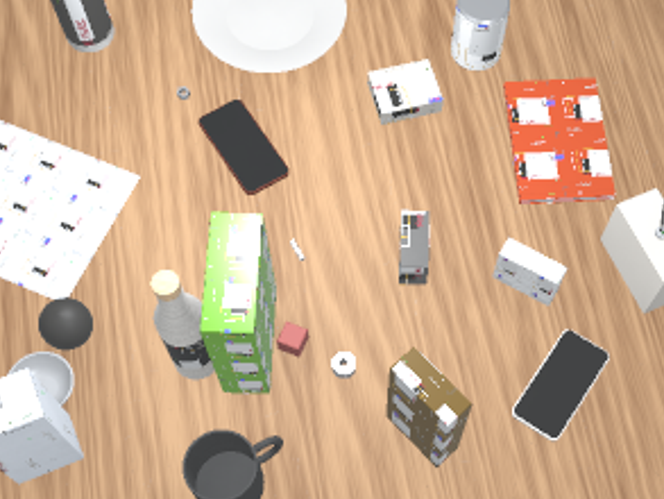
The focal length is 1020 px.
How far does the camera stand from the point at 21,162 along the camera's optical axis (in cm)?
146.3

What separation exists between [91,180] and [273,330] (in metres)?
0.343

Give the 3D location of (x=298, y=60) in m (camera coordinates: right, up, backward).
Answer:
(-0.047, 0.270, -1.514)

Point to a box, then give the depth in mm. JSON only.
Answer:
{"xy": [239, 302], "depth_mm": 1132}

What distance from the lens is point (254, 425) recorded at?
128.2 cm

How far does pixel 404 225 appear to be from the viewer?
1.344m

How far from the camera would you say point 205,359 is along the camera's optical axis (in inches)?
49.80

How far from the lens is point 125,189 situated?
4.723ft

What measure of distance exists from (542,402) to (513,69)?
517mm

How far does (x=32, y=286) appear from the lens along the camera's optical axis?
137.6 cm

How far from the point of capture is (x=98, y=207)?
1.428 m

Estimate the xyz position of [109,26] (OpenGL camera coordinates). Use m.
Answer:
(-0.318, 0.318, -1.535)

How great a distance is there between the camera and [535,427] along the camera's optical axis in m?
1.261
